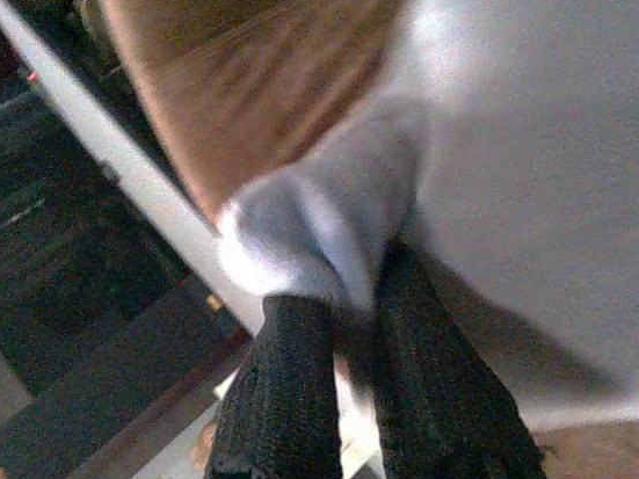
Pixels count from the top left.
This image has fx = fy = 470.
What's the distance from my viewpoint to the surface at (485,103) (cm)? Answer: Roughly 9.6 centimetres from the viewpoint.
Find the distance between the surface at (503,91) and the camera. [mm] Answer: Approximately 94 millimetres.
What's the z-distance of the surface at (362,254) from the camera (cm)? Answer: 7.0 centimetres from the camera.
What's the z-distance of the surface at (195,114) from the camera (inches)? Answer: Depth: 19.2 inches.
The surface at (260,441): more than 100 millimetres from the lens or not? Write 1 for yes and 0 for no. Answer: 0
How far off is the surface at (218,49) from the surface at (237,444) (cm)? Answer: I get 46.1 centimetres.
